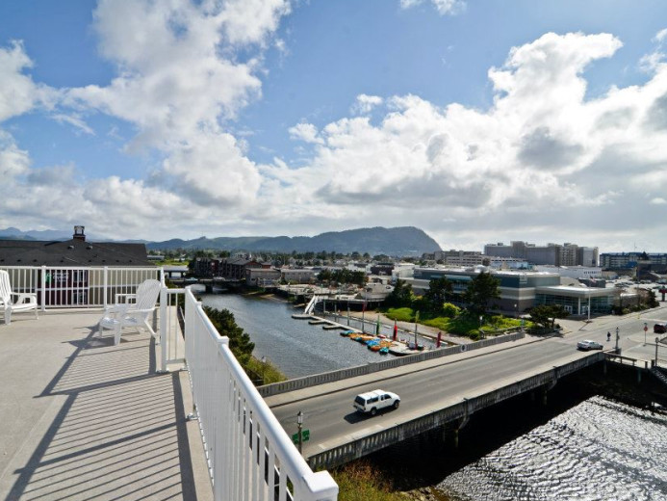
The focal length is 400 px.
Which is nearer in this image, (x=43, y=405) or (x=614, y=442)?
(x=43, y=405)

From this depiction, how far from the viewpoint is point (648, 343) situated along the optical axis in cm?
3402

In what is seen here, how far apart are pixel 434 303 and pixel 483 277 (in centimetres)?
914

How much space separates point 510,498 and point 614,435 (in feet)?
31.3

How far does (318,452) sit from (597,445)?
14.8 m

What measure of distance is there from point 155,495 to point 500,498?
16474mm

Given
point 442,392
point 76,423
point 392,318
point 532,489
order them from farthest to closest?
point 392,318 > point 442,392 > point 532,489 > point 76,423

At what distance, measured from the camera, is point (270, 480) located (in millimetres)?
1508

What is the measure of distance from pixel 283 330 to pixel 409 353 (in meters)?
17.2

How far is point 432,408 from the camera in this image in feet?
56.2

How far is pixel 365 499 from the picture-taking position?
1134cm

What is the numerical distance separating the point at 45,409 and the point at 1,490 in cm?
132

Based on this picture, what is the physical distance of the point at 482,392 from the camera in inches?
761

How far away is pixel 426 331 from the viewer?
155ft

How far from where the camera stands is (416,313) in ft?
185

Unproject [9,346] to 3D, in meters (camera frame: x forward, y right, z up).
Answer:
(5.93, -4.91, -1.46)

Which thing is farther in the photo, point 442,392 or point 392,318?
point 392,318

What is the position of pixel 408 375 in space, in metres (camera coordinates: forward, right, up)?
(21.90, 4.08, -6.82)

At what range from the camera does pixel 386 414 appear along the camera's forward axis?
53.8ft

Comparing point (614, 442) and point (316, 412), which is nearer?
point (316, 412)

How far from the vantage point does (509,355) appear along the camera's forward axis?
28633 mm

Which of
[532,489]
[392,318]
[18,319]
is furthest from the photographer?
[392,318]

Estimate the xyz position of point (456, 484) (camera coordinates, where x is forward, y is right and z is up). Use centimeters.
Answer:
(1617, 493, -938)
